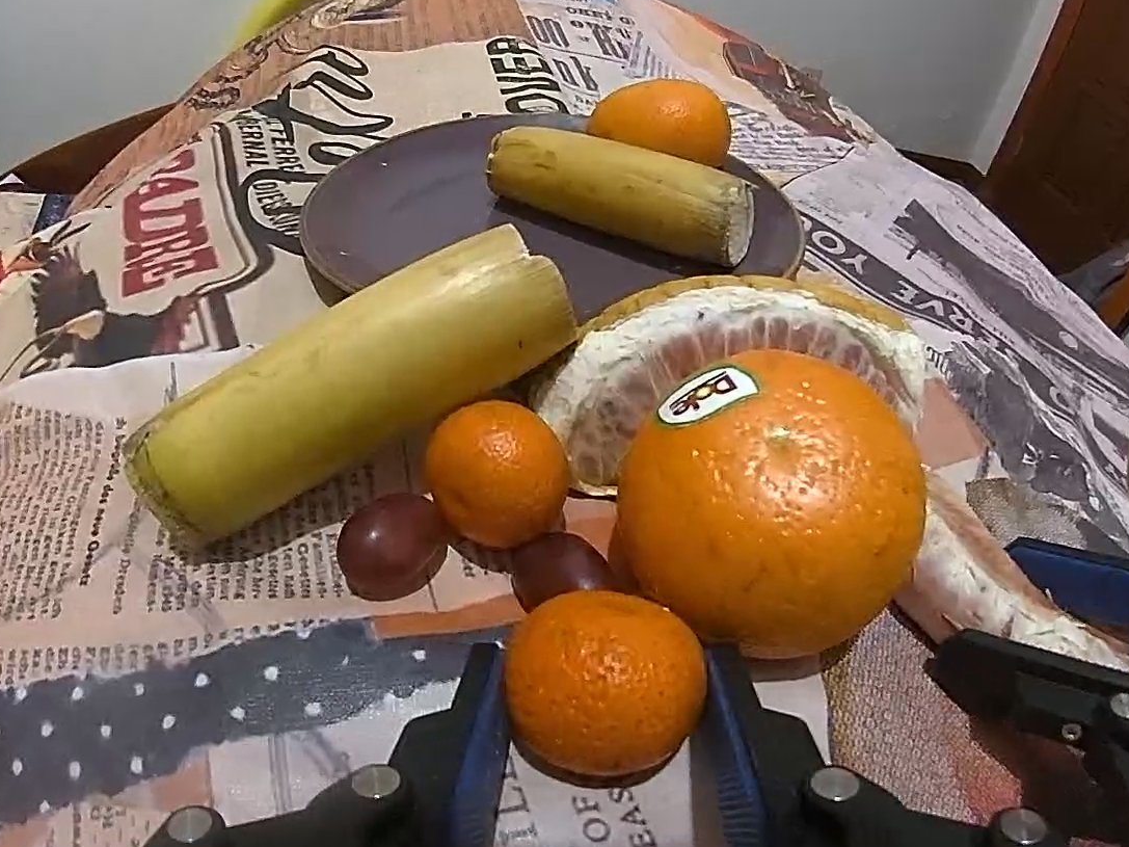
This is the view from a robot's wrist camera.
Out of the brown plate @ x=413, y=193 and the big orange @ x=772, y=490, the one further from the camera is the brown plate.
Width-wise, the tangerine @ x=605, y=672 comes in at 1.4 inches.
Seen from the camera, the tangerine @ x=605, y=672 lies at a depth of 4.0 inches.
